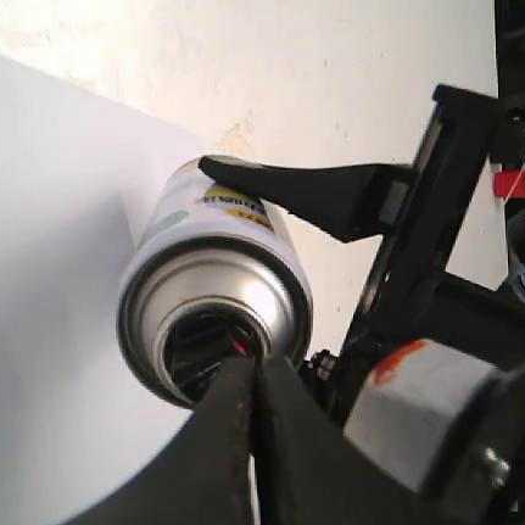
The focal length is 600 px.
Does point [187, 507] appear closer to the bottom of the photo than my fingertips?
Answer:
Yes.
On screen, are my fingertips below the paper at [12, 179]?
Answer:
Yes.
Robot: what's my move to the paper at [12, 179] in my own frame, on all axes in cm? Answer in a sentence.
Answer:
For the tool tip to get to the paper, move it 10.1 centimetres left, 1.8 centimetres up and 14.5 centimetres forward.
